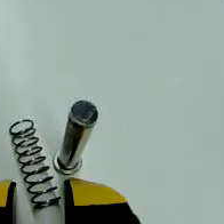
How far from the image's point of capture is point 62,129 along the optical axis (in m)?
0.150

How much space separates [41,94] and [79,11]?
0.106 m

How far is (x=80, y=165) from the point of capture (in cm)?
13.9

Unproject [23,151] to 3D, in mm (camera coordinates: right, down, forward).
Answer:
(-50, 24, 134)

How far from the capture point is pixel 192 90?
0.650 feet

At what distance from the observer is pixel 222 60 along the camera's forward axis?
235mm

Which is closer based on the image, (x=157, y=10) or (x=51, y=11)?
(x=51, y=11)

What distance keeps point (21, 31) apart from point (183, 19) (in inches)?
7.22

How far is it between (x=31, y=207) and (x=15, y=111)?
0.209ft

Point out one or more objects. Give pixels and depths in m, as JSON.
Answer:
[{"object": "pin", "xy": [75, 134], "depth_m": 0.098}, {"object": "spring", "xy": [32, 156], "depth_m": 0.134}]

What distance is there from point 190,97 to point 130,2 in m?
0.130

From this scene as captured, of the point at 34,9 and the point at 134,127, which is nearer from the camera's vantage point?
the point at 134,127

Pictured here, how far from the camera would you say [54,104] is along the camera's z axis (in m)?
0.158

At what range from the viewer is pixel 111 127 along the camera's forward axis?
0.160 m

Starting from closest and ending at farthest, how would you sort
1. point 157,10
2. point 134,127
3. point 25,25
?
point 134,127, point 25,25, point 157,10

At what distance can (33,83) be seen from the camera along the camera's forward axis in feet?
0.535

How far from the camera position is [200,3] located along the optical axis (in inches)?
11.65

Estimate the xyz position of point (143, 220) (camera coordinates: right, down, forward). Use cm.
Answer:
(2.2, 6.4, 13.3)
